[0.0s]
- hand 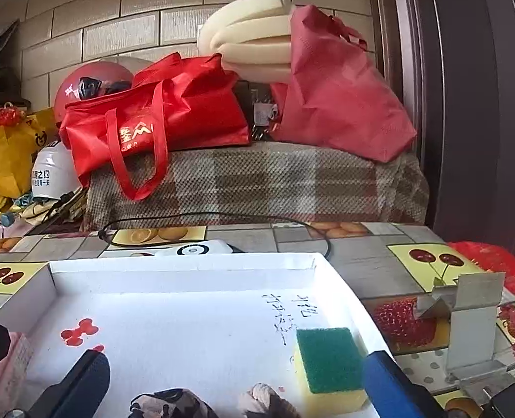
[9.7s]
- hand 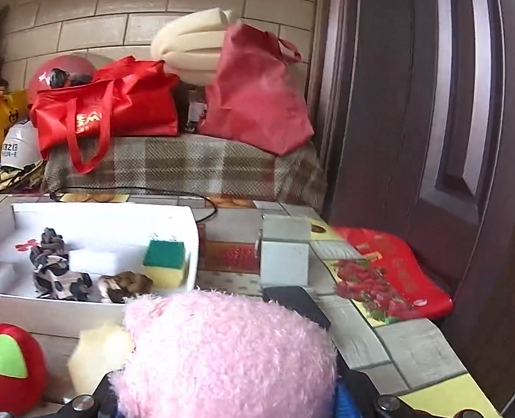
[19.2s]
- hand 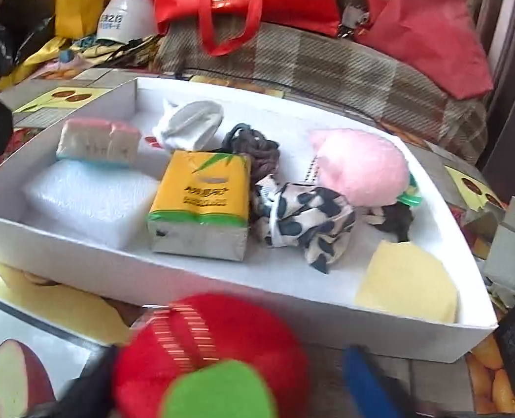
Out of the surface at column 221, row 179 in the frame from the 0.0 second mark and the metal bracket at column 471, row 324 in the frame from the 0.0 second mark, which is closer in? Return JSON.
{"result": "metal bracket at column 471, row 324 in the frame from the 0.0 second mark"}

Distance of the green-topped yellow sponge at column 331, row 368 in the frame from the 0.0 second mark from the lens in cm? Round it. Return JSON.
{"result_cm": 16}

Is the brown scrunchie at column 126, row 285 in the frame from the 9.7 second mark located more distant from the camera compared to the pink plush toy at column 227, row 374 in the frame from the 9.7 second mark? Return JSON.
{"result": true}

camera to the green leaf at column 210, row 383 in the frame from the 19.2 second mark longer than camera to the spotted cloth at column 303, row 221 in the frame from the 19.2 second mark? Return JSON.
{"result": false}

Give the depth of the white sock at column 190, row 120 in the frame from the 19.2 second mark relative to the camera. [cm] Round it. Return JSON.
{"result_cm": 20}

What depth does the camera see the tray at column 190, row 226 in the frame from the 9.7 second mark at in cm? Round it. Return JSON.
{"result_cm": 38}

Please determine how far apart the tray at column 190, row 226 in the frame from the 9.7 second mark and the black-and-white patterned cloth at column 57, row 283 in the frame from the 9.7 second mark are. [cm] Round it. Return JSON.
{"result_cm": 19}

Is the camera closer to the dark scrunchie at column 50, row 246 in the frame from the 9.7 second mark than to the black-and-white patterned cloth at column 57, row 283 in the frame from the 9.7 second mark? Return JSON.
{"result": false}

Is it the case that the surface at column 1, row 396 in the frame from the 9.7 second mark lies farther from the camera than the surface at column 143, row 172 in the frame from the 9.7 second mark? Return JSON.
{"result": false}

